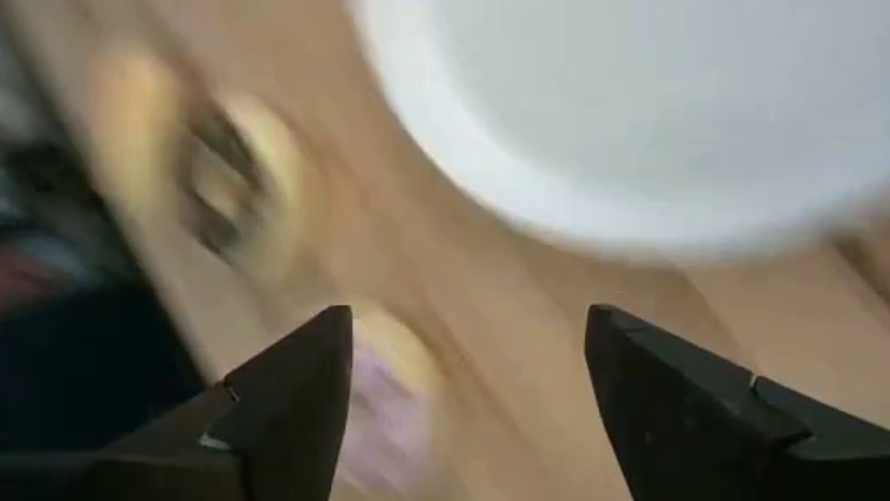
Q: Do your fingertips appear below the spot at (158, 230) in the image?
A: yes
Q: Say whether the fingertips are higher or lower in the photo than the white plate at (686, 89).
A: lower
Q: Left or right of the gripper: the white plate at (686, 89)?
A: right
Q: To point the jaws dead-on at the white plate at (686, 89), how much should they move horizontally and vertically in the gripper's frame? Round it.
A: 6 centimeters to the right / 4 centimeters up
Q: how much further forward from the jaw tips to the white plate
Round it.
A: 7 centimeters
